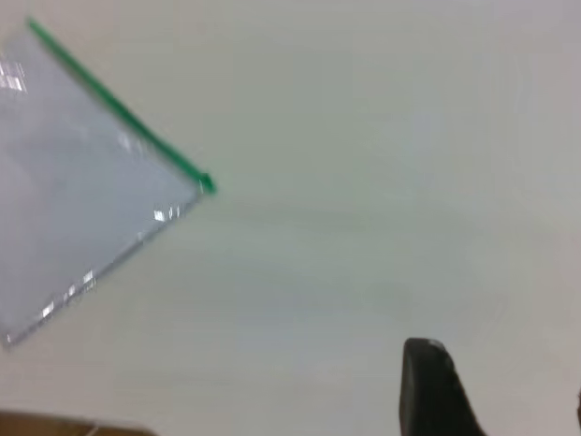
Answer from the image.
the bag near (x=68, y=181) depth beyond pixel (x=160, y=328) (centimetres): 8.7
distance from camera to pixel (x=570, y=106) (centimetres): 59.4
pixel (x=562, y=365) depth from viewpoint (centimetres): 46.7
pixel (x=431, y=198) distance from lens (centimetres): 55.3
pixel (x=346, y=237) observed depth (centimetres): 53.8
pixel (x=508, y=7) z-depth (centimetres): 66.1
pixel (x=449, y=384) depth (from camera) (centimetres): 10.4
